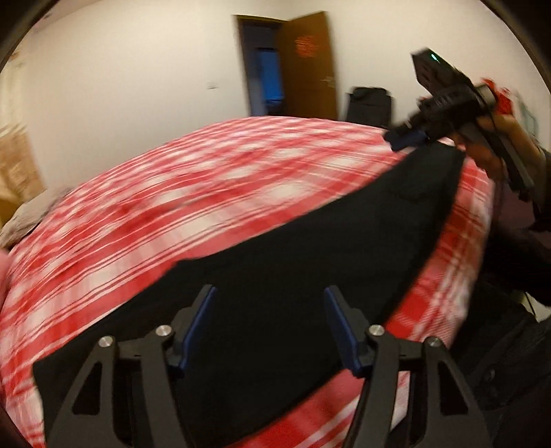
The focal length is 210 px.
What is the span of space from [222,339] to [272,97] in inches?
199.11

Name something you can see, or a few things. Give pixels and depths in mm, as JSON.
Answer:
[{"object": "black pants", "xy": [276, 247], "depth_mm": 230}, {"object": "bed", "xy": [154, 192], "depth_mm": 439}]

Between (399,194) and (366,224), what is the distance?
0.333 ft

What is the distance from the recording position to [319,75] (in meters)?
2.134

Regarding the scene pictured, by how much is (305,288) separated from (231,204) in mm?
207

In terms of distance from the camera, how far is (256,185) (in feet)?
1.302

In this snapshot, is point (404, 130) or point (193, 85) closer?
point (404, 130)

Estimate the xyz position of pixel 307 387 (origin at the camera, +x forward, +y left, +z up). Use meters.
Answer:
(0.119, -0.028, -0.109)

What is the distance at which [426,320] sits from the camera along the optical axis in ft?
0.472

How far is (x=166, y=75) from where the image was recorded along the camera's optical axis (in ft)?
5.056

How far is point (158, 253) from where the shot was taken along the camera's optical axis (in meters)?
0.254

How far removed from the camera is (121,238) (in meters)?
0.300

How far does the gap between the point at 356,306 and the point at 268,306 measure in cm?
7.7

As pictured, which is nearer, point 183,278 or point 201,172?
point 183,278

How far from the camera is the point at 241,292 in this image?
0.608ft

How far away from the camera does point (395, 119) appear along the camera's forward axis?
183.0 cm

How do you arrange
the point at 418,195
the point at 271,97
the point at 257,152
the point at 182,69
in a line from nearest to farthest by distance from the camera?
the point at 418,195 → the point at 257,152 → the point at 182,69 → the point at 271,97

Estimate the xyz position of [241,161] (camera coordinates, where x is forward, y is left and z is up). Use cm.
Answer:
(53.4, 7.1, 19.6)
